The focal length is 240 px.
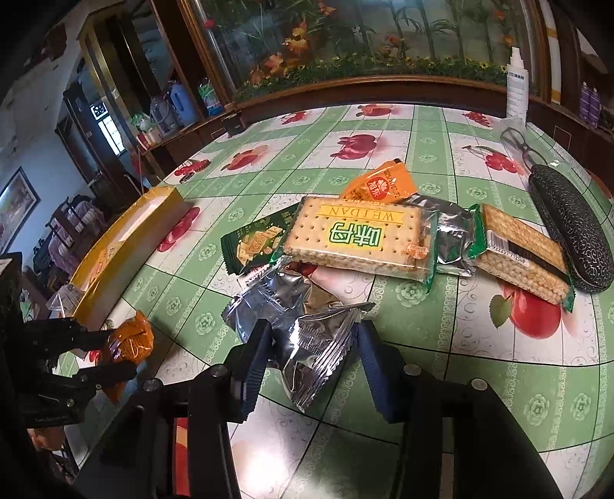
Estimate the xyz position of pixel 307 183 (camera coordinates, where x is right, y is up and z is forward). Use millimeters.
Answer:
(-7, 96, 268)

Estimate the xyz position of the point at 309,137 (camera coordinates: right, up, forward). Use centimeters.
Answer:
(-0.7, 22.0, 37.0)

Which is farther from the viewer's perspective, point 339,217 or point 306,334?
point 339,217

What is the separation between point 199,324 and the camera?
0.587 feet

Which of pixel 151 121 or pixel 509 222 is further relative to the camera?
pixel 151 121

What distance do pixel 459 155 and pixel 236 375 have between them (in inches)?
12.73

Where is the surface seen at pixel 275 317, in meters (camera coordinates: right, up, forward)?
(-0.020, -0.028, 0.122)

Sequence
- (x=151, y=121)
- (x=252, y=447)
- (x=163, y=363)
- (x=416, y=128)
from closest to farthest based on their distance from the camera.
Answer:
(x=252, y=447) → (x=163, y=363) → (x=416, y=128) → (x=151, y=121)

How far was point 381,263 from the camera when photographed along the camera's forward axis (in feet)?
0.431

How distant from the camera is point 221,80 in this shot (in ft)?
3.442

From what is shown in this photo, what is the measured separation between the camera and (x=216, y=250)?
0.233 meters

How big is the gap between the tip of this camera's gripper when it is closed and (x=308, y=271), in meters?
0.061

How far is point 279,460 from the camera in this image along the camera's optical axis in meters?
0.101

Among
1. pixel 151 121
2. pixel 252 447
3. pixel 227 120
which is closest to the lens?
pixel 252 447

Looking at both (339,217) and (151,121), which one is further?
(151,121)

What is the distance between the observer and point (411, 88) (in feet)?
2.596

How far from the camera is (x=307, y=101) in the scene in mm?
1027

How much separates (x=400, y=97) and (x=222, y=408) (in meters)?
1.224

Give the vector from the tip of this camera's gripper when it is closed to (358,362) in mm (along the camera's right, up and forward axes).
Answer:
(26, -21, 1)

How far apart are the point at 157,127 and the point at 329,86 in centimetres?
143.0

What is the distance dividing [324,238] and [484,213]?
110 millimetres

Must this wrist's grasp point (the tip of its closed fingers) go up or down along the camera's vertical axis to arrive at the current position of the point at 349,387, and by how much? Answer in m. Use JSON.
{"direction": "down", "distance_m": 0.034}

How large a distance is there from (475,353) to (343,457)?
0.096 meters

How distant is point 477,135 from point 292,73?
1.132 meters

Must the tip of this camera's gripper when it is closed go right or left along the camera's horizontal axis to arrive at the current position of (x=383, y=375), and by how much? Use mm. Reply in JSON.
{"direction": "right", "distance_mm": 24}

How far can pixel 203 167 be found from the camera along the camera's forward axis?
434 millimetres

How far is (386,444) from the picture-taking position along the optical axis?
0.311ft
